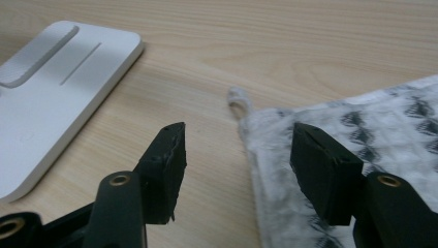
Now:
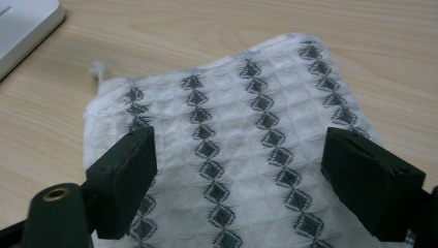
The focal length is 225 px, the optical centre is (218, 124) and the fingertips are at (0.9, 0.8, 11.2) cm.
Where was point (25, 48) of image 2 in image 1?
[112, 82]
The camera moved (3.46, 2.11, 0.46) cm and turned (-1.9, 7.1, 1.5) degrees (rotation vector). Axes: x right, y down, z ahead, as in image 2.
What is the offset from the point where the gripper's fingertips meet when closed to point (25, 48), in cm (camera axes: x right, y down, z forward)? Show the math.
In image 1: (112, 82)
Lens distortion: small
Corrected for the turn = (112, 82) rotated by (1.9, -7.1, -1.5) degrees = (73, 74)
Parallax in x = 73 − 25 = 48 px
Pixels from centre = 73 − 218 = -145 px
Depth = (focal length × move right − pixels from centre × move ahead) ÷ parallax = (225 × 3.46 − (-145) × 0.46) ÷ 48 = (778.5 − (-66.7)) ÷ 48 = 845.2 ÷ 48 = 17.6 cm
Right of the camera ≈ -15.2 cm
Down from the camera ≈ -6.1 cm
Offset = (right, down, depth) − fingertips = (-15.2, -6.1, 17.6) − (0.9, 0.8, 11.2) = (-16.1, -6.9, 6.4) cm
Would the fingertips close on that exact spot? no
